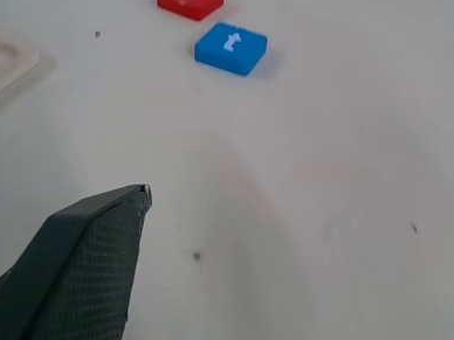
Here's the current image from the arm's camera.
Looking through the camera, the blue block is about 10 in away.
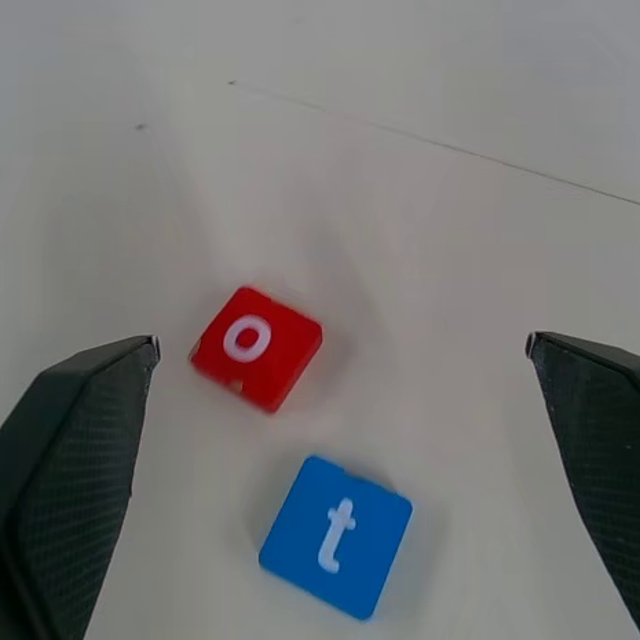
Looking through the camera, the blue block is about 6 in away.
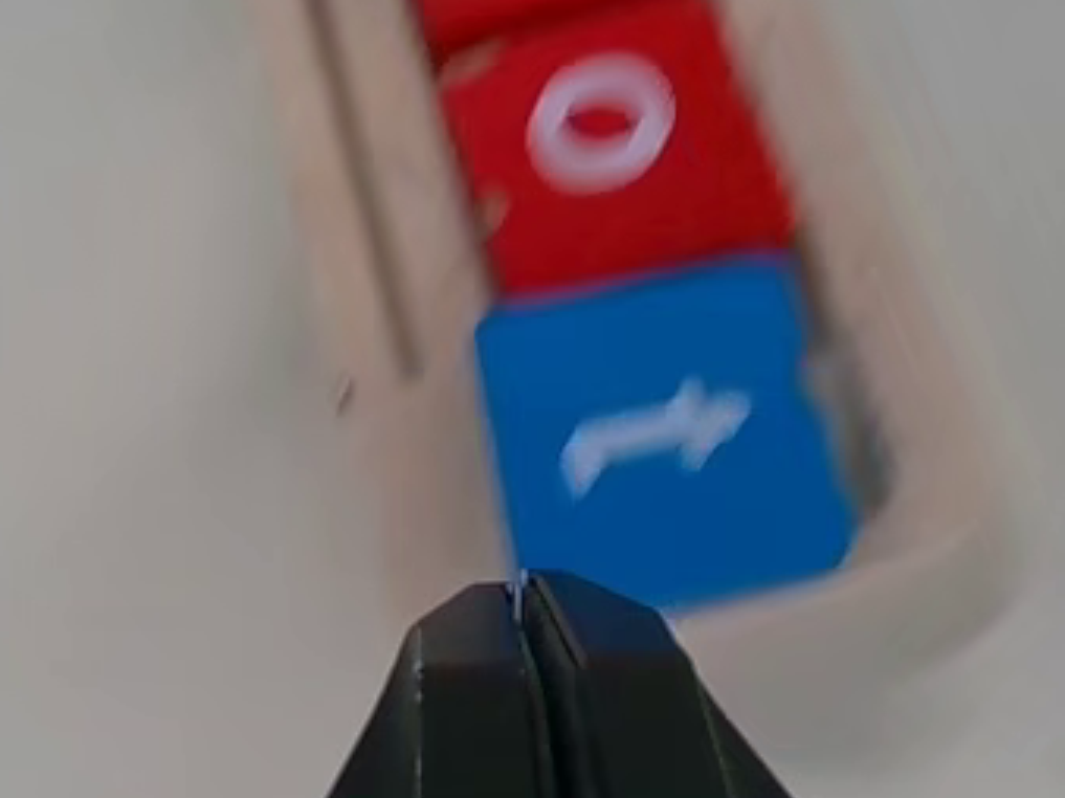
Looking through the camera, the blue block seen at (x=667, y=463) is about 4 in away.
